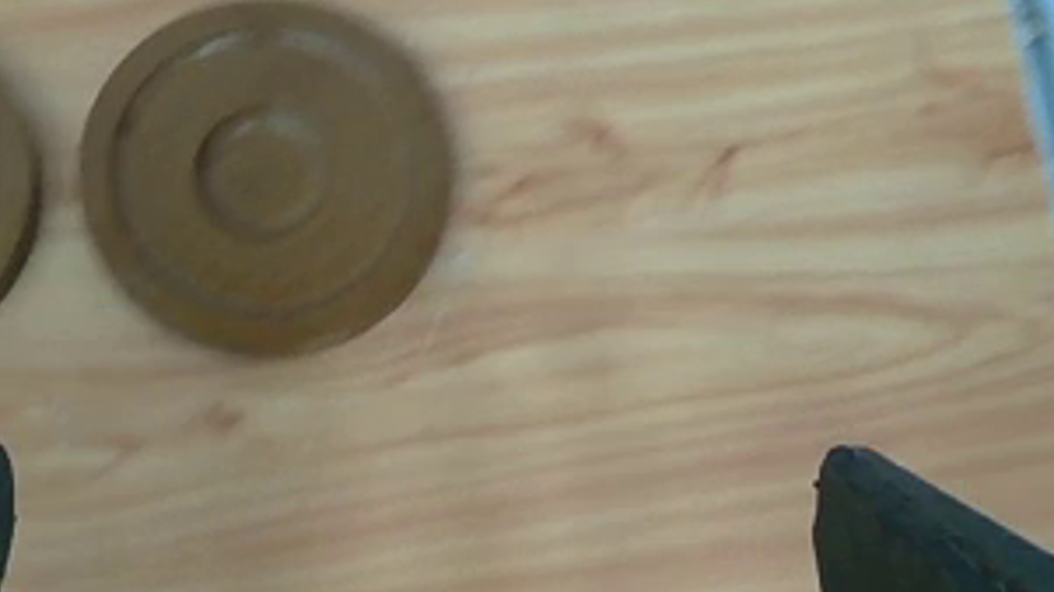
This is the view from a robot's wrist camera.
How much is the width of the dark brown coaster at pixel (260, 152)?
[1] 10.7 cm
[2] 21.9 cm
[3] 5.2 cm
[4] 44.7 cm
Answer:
1
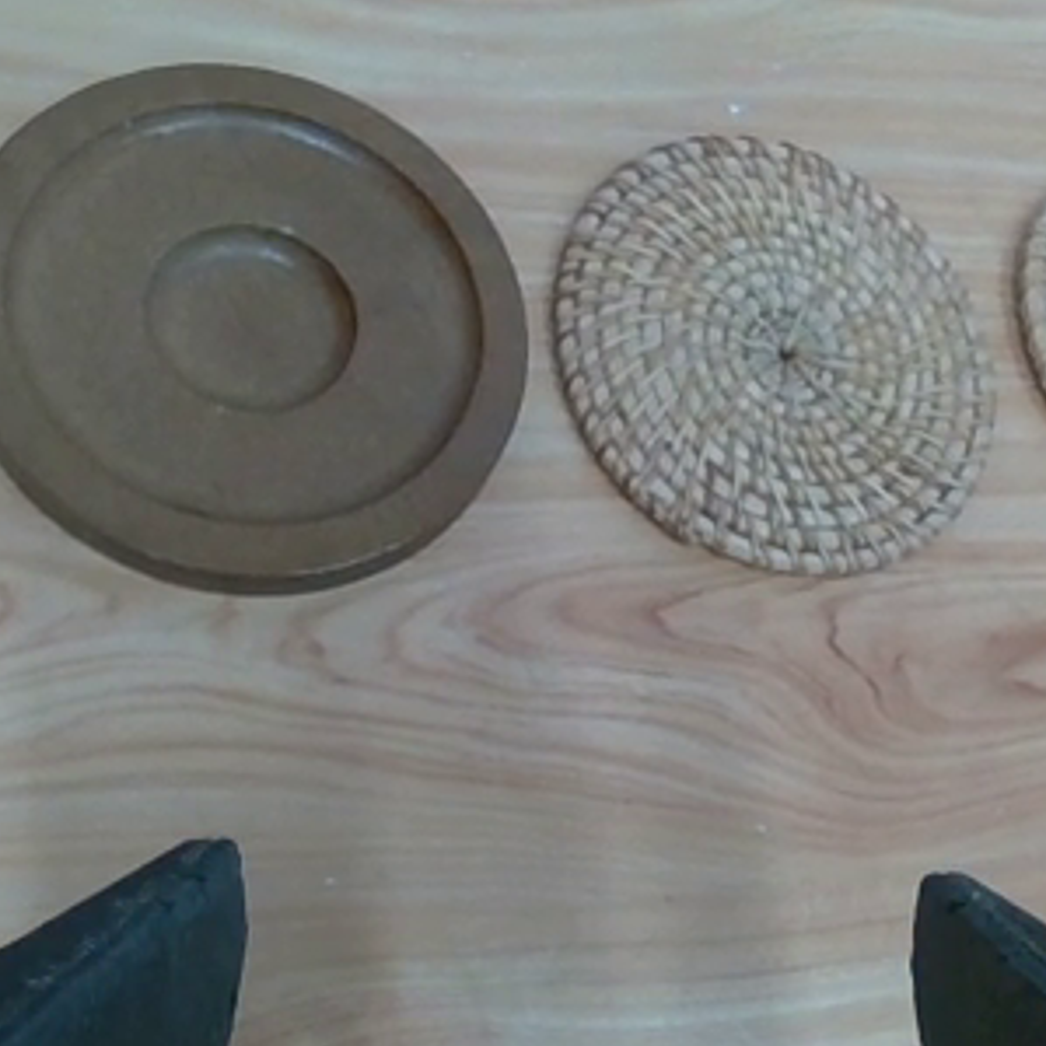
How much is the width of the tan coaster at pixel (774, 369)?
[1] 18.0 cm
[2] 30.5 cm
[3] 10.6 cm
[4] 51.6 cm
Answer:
3
